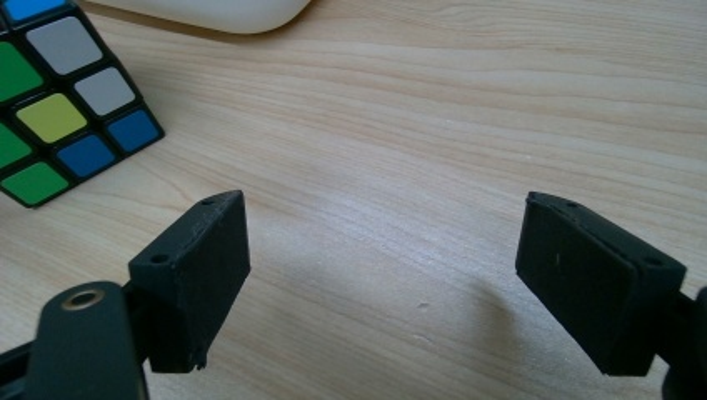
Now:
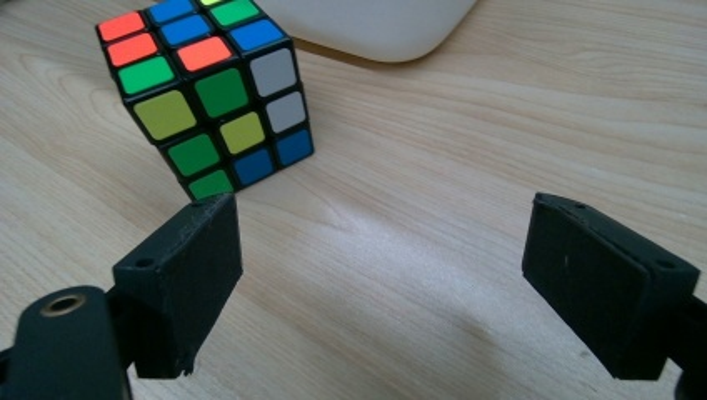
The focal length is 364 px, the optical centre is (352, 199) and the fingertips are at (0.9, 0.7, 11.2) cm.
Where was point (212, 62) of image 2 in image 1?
out of view
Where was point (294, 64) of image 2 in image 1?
[91, 34]
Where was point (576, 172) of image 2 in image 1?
[431, 125]
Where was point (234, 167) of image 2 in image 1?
[58, 158]
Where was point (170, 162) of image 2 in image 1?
out of view
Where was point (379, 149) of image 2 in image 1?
[234, 124]
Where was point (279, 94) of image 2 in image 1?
[86, 71]
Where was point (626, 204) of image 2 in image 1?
[477, 151]
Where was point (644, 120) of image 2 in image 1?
[500, 68]
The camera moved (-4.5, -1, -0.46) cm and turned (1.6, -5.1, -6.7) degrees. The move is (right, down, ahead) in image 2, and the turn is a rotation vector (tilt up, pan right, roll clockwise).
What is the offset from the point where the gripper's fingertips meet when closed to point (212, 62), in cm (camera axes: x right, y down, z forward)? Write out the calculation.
Match in image 1: out of view, so can't triangulate
Depth by eye ≈ 11.3 cm
Right of the camera = (x - centre x) · depth / focal length = (212 - 352) · 11.3 / 364 = -4.3 cm
Down from the camera = (y - centre y) · depth / focal length = (62 - 199) · 11.3 / 364 = -4.3 cm
From the fingertips = (right, down, depth) - fingertips = (-4.3, -4.3, 11.3) - (0.9, 0.7, 11.2) = (-5.2, -5.0, 0.1) cm
Would the fingertips close on that exact spot? no
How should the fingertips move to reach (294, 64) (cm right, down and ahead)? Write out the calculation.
Match in image 1: (91, 34)
Lens distortion: small
Corrected for the turn = (91, 34) rotated by (-1.6, 5.1, 6.7) degrees = (159, 29)
Parallax in x = 159 - 294 = -135 px
Pixels from centre = 159 - 352 = -193 px
Depth = (focal length · move right - pixels from centre · move ahead) / parallax = (364 · (-4.5) - (-193) · (-0.46)) / (-135) = (-1638 - 88.78) / (-135) = -1726.78 / (-135) = 12.8 cm
Right of the camera = (x - centre x) · depth / focal length = (294 - 352) · 12.8 / 364 = -2.0 cm
Down from the camera = (y - centre y) · depth / focal length = (64 - 199) · 12.8 / 364 = -4.7 cm
From the fingertips = (right, down, depth) - fingertips = (-2.0, -4.7, 12.8) - (0.9, 0.7, 11.2) = (-2.9, -5.4, 1.6) cm
Would the fingertips close on that exact spot? no
